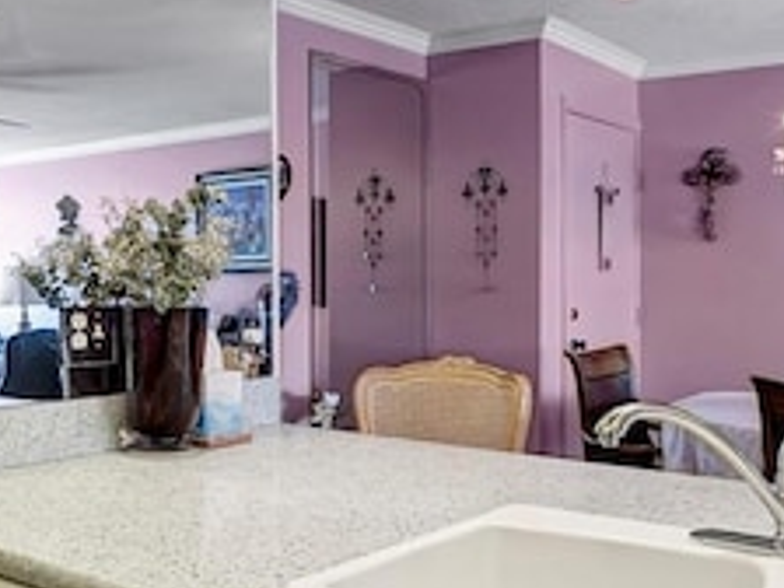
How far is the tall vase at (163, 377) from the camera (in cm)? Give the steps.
Endpoints: (169, 308), (163, 448)
True size ≈ 27.6 cm
Apparent size = √((169 - 163)² + (448 - 308)²) = 140 px
Focal length ≈ 1010 px
Depth = focal length × true size / apparent size = 1010 × 27.6 / 140 = 199.1 cm
